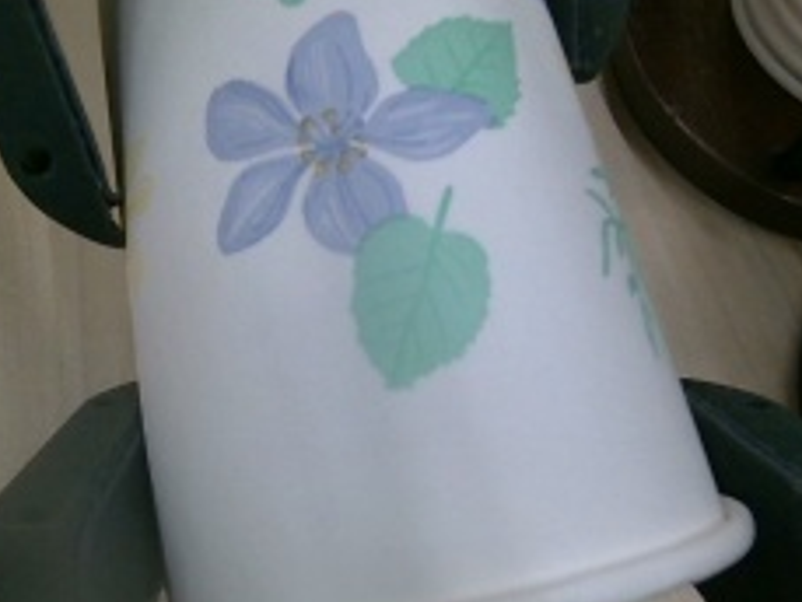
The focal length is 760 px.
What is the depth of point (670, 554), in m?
0.053
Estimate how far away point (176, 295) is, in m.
0.061
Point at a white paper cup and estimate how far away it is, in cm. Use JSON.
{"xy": [432, 484], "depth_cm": 5.1}
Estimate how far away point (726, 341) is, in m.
0.161
